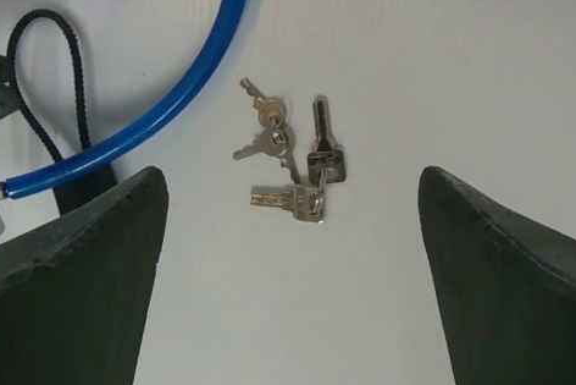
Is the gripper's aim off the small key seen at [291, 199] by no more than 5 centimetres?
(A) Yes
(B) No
B
